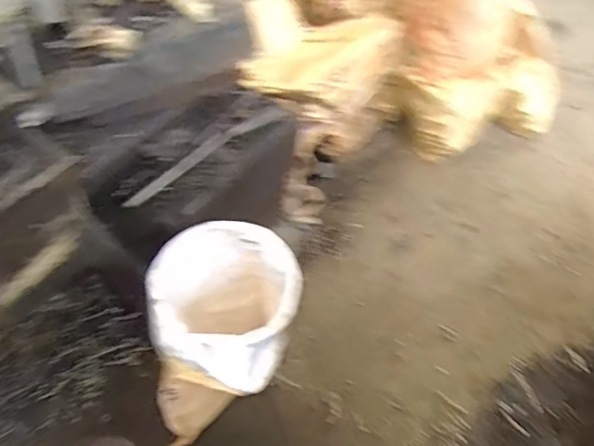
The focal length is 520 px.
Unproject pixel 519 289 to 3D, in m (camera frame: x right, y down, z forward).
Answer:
(0.713, 0.216, 1.715)

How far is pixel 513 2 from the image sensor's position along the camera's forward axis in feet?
5.993

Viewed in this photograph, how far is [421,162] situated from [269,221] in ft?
2.220

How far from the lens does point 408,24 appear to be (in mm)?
1969

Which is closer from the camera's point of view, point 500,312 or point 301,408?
point 301,408

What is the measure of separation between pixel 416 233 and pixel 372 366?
1.779ft

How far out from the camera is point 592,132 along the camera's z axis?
206.1cm

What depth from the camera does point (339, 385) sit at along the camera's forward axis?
1498 mm

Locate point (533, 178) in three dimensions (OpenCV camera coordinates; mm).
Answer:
(893, -166, 2038)

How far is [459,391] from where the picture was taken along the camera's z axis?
60.97 inches

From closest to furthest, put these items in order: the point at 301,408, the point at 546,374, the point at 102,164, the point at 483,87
the point at 102,164
the point at 301,408
the point at 546,374
the point at 483,87

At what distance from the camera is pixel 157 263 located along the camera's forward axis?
1118 millimetres

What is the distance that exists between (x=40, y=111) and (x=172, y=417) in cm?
73.9

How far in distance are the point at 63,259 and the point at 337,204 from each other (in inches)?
44.34

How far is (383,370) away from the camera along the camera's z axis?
4.984 feet

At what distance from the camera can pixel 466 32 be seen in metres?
1.897

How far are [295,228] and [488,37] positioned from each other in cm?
96.0

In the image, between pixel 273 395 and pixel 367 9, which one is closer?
pixel 273 395

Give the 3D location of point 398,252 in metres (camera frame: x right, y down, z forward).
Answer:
(0.354, 0.106, 1.843)

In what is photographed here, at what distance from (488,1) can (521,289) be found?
963 millimetres

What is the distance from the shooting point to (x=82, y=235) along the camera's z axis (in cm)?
92.6

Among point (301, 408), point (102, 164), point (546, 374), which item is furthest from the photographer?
point (546, 374)

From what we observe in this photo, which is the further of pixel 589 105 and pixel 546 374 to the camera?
pixel 589 105
